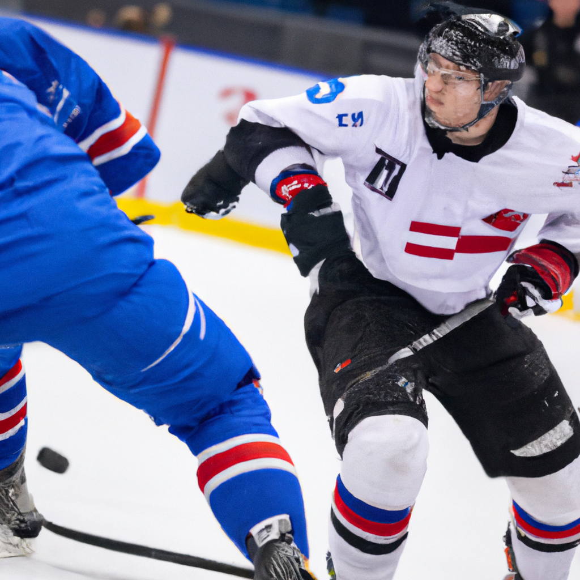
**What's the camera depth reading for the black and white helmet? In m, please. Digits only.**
2.98

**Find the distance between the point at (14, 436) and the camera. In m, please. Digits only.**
3.09

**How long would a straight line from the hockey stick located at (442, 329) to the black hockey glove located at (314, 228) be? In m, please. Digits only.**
0.45

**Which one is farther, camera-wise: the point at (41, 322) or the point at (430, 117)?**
point at (430, 117)

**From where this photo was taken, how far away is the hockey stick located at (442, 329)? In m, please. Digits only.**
3.16

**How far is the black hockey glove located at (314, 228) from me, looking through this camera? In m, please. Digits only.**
3.01

